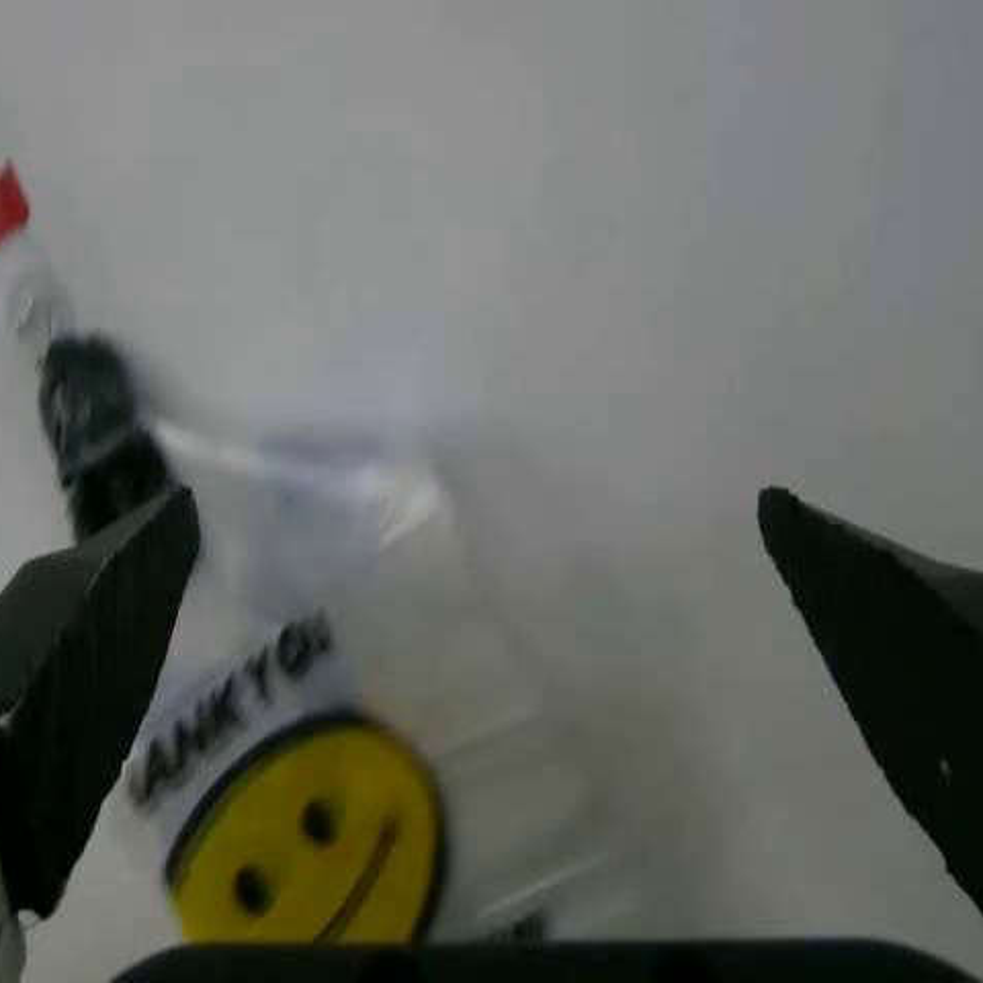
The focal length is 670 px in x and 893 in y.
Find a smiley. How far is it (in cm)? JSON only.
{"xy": [314, 844], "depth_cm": 31.0}
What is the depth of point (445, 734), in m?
0.317
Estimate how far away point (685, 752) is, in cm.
30.6
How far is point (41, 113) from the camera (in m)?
0.311
